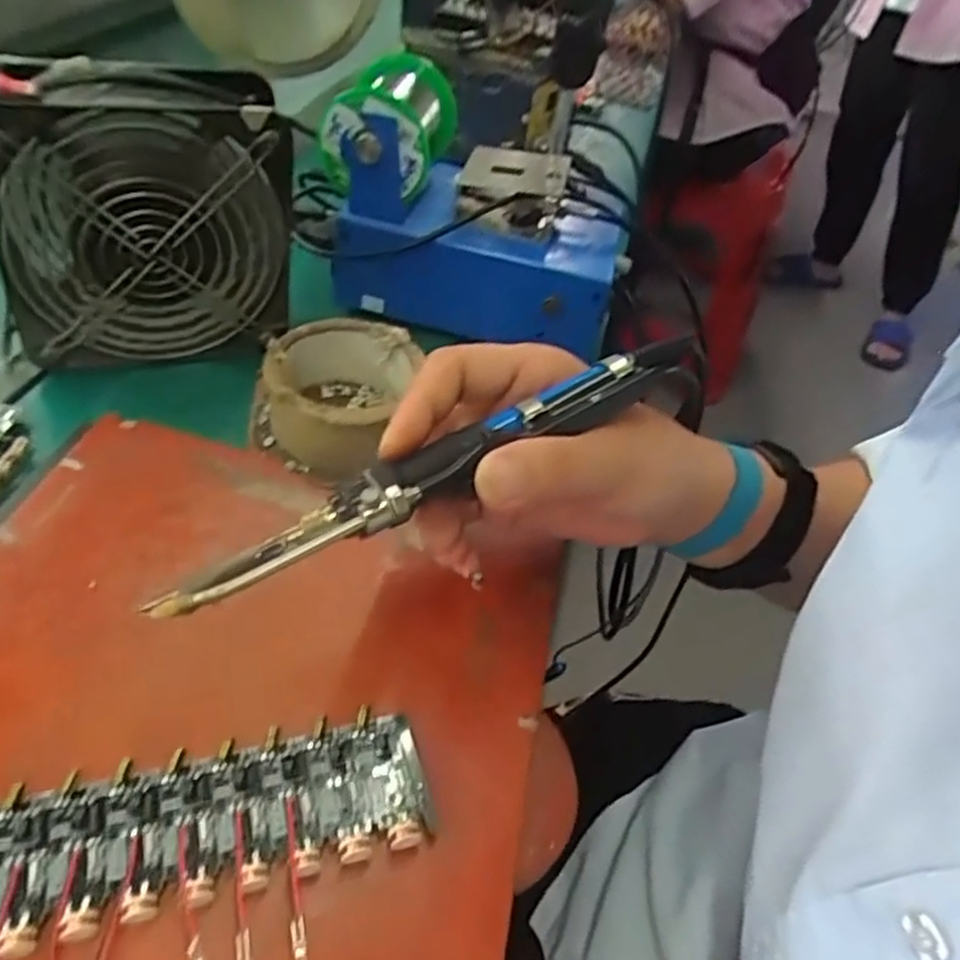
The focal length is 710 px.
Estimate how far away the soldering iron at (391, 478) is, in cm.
23.8
